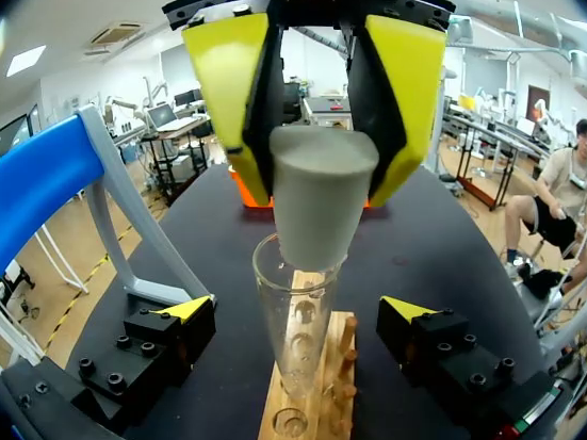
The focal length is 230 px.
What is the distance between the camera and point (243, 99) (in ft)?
0.200

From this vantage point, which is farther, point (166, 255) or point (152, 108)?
point (152, 108)

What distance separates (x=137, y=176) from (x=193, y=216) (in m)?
3.437

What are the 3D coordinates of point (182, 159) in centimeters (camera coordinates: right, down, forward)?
(-126.5, -69.0, 229.9)

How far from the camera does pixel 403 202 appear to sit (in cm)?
44.6

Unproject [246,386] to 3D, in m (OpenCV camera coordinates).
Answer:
(-0.049, 0.173, 0.185)

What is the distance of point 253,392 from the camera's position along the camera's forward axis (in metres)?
0.179

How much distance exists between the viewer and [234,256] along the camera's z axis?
1.146 feet

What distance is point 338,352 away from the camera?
200mm

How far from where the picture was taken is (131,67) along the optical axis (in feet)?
11.099

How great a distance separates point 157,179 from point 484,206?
3.686 metres

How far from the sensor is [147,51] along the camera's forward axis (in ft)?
11.274

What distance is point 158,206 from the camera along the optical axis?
6.834 feet

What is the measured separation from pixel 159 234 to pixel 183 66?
6232 millimetres

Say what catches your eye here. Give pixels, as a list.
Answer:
- grey stopper (313, 217)
- clear test tube (295, 324)

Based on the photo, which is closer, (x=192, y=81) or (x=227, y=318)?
(x=227, y=318)

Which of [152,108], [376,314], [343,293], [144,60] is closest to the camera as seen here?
[376,314]

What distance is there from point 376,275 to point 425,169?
466 mm
